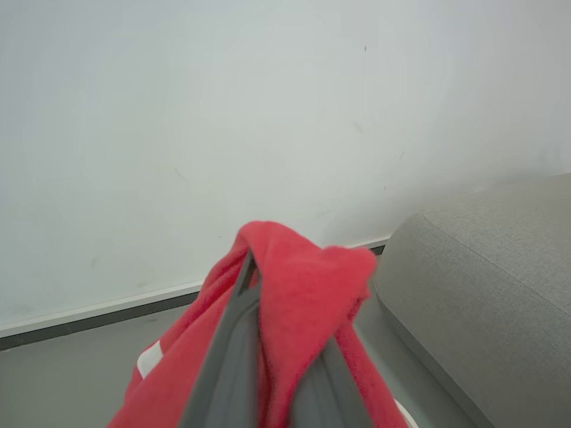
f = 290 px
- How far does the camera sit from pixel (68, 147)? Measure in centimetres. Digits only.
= 48.1
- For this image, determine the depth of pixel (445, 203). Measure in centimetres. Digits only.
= 61.6
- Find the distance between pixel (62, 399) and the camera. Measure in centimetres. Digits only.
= 52.0
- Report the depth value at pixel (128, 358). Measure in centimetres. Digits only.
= 61.1
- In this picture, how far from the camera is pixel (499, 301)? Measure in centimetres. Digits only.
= 45.0
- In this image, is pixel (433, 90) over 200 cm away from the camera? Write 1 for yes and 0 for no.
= 0
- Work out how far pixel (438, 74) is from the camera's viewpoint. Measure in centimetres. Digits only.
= 73.6
